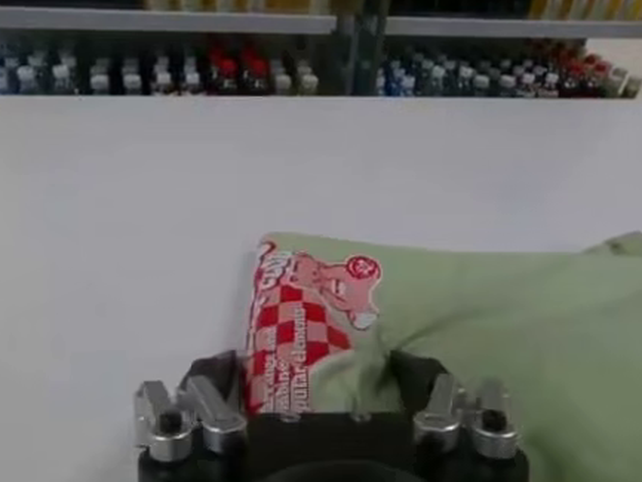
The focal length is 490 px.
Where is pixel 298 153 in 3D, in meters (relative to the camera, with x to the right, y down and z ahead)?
(-0.020, -0.074, 0.419)

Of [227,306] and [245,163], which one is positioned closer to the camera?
[227,306]

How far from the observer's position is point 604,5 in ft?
4.385

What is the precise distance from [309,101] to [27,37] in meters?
1.051

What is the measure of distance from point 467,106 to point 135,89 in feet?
2.792

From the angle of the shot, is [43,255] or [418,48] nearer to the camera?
[43,255]

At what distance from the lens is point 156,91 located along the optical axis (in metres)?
1.140

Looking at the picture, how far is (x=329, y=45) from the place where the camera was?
3.993 feet

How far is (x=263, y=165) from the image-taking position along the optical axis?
39.6cm

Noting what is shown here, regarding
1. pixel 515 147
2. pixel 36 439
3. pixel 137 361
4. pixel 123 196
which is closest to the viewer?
pixel 36 439

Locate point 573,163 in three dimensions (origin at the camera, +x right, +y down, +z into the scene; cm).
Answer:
(22.8, -7.0, 46.2)

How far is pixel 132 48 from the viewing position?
1.261 meters

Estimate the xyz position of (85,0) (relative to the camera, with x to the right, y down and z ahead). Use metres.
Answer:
(-0.500, -0.508, 1.006)

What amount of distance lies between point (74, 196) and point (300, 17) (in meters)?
0.932

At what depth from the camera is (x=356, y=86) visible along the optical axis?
3.904 feet

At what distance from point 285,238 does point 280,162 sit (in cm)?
11.2

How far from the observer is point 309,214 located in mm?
347

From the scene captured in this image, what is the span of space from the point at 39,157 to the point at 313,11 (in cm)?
92.7

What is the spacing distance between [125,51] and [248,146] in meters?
1.041

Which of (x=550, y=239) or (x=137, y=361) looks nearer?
(x=137, y=361)

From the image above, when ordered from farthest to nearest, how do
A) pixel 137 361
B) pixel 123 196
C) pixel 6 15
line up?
pixel 6 15
pixel 123 196
pixel 137 361

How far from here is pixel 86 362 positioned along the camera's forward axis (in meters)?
0.223

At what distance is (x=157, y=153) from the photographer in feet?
1.288
